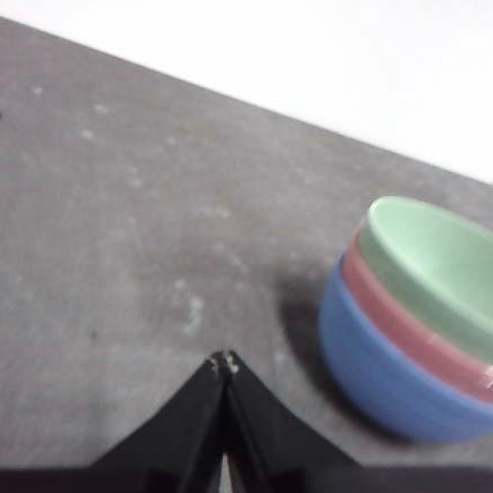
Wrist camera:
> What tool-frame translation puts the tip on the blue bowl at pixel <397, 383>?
Looks like 96 mm to the right, 90 mm down and 131 mm forward.
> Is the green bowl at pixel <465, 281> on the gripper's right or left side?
Right, as far as I can tell.
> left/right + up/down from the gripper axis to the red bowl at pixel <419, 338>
To line the gripper up with the red bowl at pixel <419, 338> in its own frame, it should move 102 mm to the right and 58 mm down.
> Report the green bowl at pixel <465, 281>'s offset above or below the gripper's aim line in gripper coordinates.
The gripper's vertical error to the green bowl at pixel <465, 281>, expressed in its own frame, is 75 mm down.
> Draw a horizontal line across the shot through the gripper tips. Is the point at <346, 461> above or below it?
In the shot, the point at <346, 461> is below the gripper tips.
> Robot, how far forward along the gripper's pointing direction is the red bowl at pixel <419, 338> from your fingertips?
The red bowl at pixel <419, 338> is 123 mm ahead.
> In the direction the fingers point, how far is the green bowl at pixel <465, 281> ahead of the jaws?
Still 243 mm.
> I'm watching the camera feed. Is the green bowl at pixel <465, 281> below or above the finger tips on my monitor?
In the picture, the green bowl at pixel <465, 281> is above the finger tips.
